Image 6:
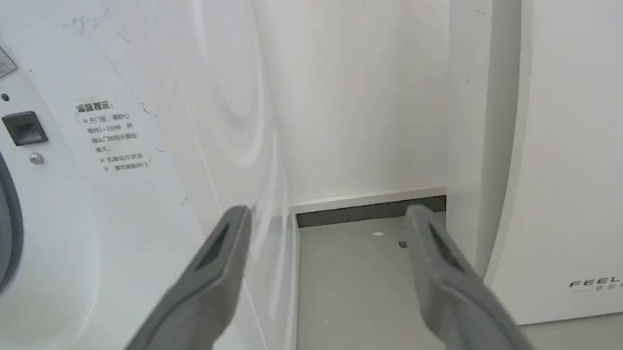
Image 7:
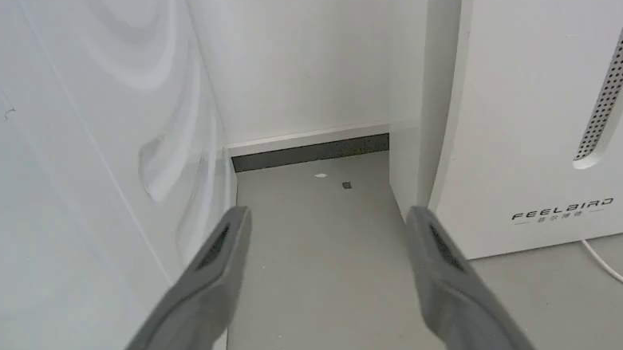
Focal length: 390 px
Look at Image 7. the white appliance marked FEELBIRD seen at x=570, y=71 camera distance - 39.1 centimetres
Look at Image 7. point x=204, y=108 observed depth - 65.6 centimetres
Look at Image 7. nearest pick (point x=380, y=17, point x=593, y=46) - Point x=593, y=46
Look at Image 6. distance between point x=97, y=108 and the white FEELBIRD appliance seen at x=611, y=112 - 47.2 centimetres
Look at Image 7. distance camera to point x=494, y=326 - 7.3 centimetres
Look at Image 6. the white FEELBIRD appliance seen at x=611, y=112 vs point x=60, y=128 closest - Point x=60, y=128
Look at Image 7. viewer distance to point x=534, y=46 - 37.1 centimetres
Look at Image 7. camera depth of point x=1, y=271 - 25.9 centimetres
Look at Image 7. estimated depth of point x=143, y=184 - 34.5 centimetres
